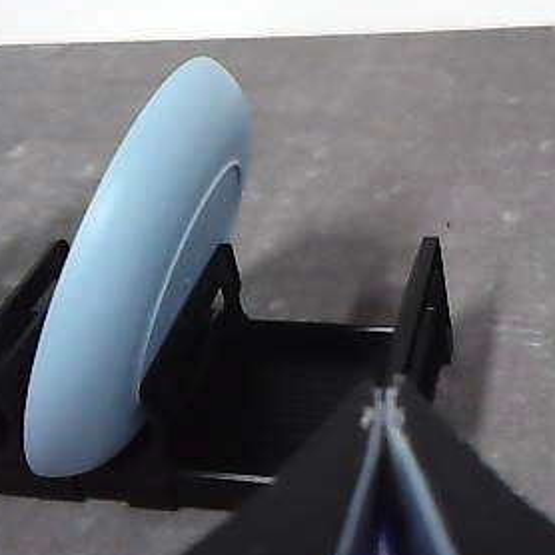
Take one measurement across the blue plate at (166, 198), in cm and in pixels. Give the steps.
Real size ≈ 18.3 cm
Edge pixels: (40, 474), (227, 75)
Size in pixels = √((227 - 40)² + (474 - 75)²) = 441 px
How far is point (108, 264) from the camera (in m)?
0.319
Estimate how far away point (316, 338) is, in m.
0.486
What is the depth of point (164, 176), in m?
0.333
